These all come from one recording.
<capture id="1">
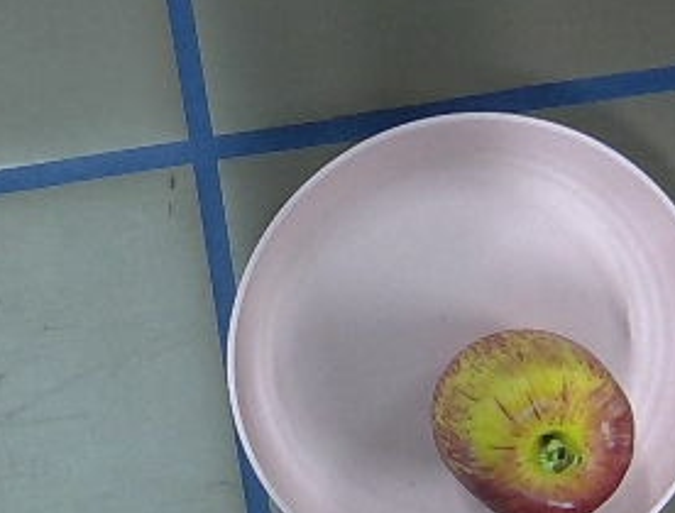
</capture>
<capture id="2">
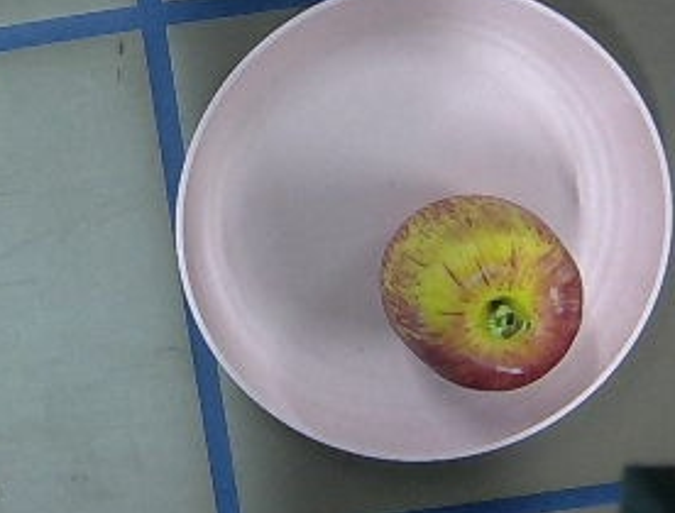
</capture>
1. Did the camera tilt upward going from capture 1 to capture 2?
no
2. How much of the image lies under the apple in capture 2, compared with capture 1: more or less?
more
